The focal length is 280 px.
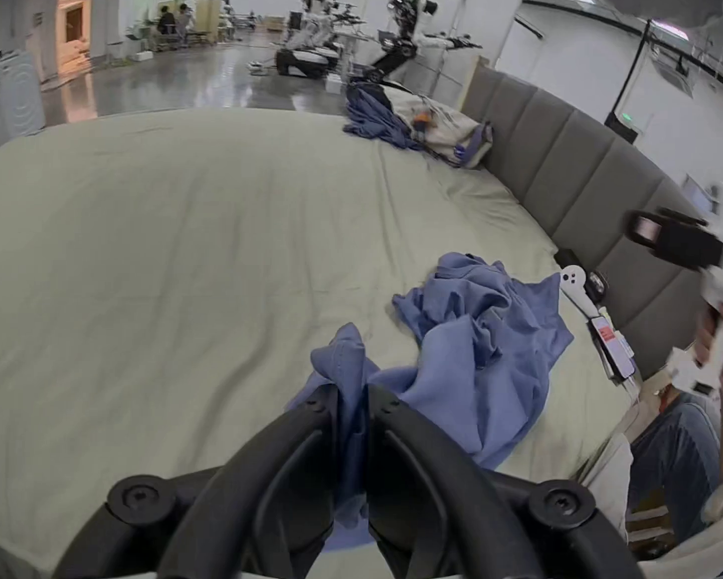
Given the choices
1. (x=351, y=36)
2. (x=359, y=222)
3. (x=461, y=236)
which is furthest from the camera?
(x=351, y=36)

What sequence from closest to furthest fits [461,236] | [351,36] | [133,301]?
1. [133,301]
2. [461,236]
3. [351,36]

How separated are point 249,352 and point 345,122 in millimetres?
875

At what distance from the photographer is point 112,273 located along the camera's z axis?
297 millimetres

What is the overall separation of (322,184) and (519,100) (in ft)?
2.366

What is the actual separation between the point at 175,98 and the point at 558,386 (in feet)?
10.876

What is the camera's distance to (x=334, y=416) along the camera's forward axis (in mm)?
90

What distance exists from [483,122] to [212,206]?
0.945 meters

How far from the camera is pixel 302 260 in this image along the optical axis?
1.344 feet

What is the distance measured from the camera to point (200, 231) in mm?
393

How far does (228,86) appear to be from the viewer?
2376mm

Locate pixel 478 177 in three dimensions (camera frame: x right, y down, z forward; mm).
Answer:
(375, -348, 805)

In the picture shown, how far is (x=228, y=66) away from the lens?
3013 millimetres

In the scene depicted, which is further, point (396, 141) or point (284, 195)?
point (396, 141)

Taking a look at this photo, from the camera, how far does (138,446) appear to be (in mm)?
195

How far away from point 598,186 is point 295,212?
731 millimetres

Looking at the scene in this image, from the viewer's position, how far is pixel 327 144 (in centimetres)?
70.3

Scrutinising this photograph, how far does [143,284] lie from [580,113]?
1036mm

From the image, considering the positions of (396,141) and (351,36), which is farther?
(351,36)

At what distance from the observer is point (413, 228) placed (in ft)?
1.759

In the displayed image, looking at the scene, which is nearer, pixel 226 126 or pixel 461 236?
pixel 461 236

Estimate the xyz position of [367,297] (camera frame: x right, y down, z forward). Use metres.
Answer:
(0.009, 0.012, 0.397)

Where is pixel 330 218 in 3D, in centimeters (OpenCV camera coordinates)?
(-5.5, -12.6, 49.1)
